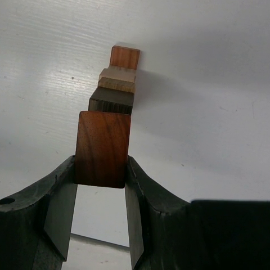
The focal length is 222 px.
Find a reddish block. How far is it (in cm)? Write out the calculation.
Position in the image: (125, 57)
Opposite edges: (111, 55), (138, 59)
Size in the image = sqrt((138 - 111)^2 + (59 - 55)^2) = 27 px
Physical size ≈ 2.9 cm
Depth = focal length * physical size / size in the image = 222 * 2.9 / 27 = 23.8 cm
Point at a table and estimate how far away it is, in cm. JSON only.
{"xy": [9, 84], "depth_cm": 28.0}
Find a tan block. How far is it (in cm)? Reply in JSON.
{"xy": [118, 77], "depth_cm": 19.0}
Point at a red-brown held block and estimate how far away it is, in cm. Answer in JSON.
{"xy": [103, 147], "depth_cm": 12.8}
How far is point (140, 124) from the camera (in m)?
0.281
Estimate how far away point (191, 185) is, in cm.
31.4
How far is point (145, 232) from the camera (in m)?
0.060
